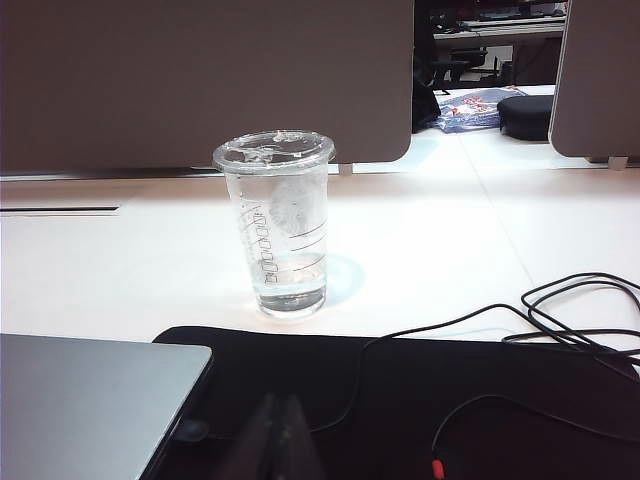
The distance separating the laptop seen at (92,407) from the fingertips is 249 mm.
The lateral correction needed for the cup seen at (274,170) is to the left.
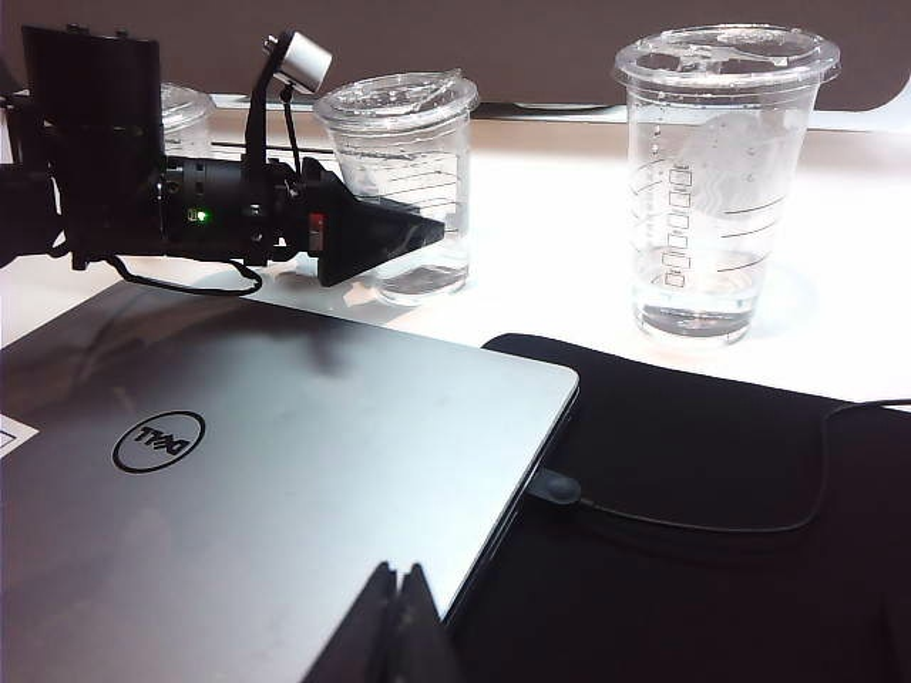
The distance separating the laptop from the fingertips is 210 mm.
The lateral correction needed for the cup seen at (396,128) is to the left.
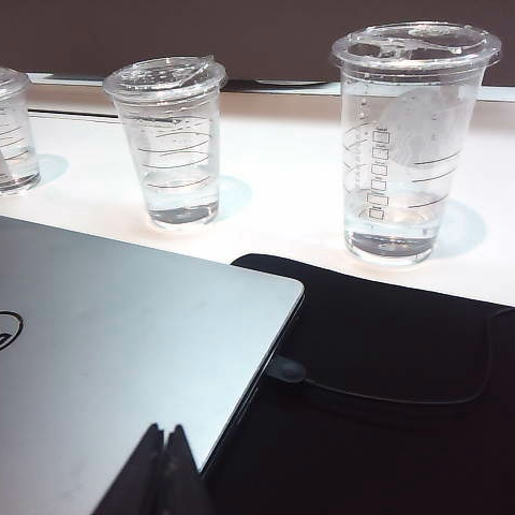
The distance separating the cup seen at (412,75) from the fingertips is 251 mm.
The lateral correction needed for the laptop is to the left.
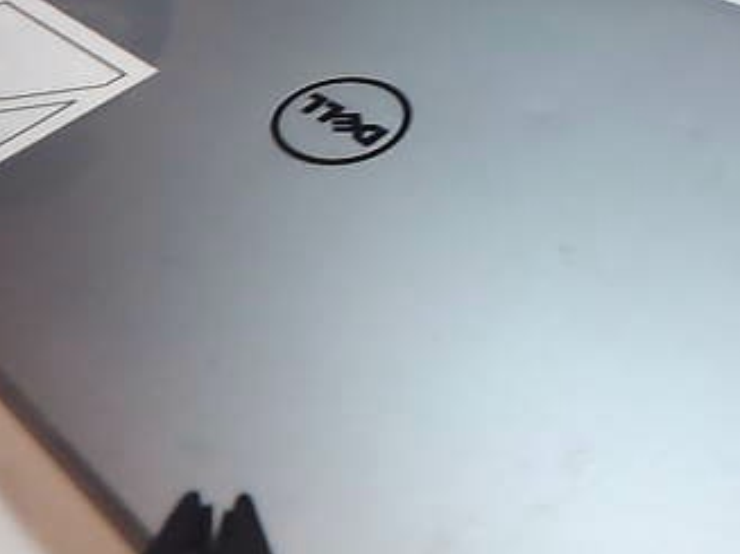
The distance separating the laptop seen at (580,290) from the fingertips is 153 mm.
